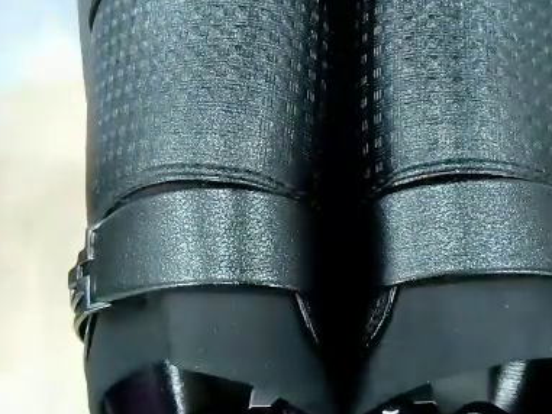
I'm trying to figure out if the spot at pixel [486, 0] or the spot at pixel [6, 258] is closer to the camera. Which? Return JSON.
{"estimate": "spot at pixel [486, 0]"}
How far away does the spot at pixel [71, 159] sit from the point where this was shot (meters)? Return JSON.
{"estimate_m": 0.327}
the camera and the spot at pixel [286, 159] more than 0.09 meters apart? Return JSON.
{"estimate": true}
Camera distance of the spot at pixel [389, 336] (meters)? Return JSON.
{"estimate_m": 0.105}
Could you estimate how far the spot at pixel [389, 171] is from the camera (meters)? Return JSON.
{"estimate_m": 0.115}
What distance separates the spot at pixel [220, 301] from the camera (meters)? Return JSON.
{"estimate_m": 0.104}
